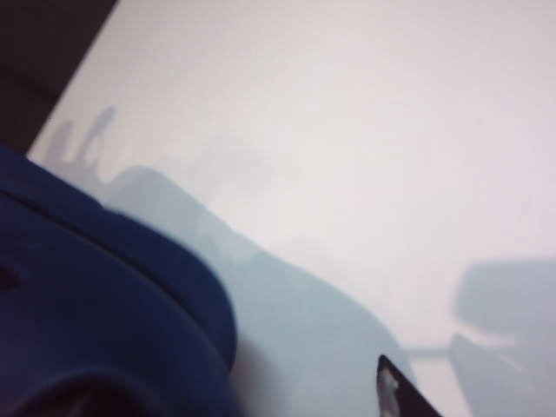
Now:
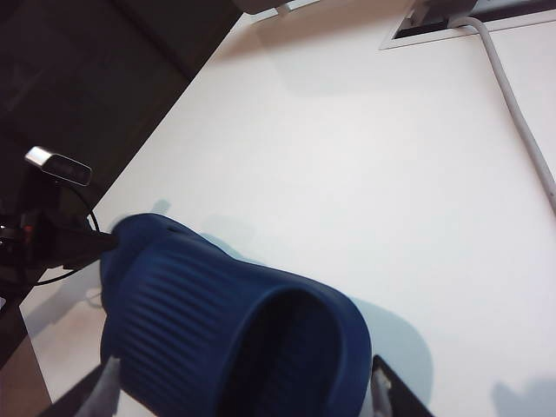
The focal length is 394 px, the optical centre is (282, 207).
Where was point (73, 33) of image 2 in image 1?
out of view
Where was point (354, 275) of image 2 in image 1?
[366, 181]
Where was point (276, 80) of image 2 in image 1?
out of view
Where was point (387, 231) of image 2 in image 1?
[412, 117]
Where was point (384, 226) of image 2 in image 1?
[407, 111]
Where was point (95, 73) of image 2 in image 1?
out of view
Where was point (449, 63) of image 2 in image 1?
out of view
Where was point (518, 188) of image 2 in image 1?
out of view
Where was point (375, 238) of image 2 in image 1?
[395, 128]
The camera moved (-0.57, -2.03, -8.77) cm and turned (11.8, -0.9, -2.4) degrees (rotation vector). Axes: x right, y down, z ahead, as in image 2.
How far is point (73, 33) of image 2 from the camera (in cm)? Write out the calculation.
Match in image 1: out of view, so can't triangulate
Depth ≈ 226.1 cm
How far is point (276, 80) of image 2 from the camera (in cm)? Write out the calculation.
Match in image 1: out of view, so can't triangulate
Depth ≈ 61.0 cm
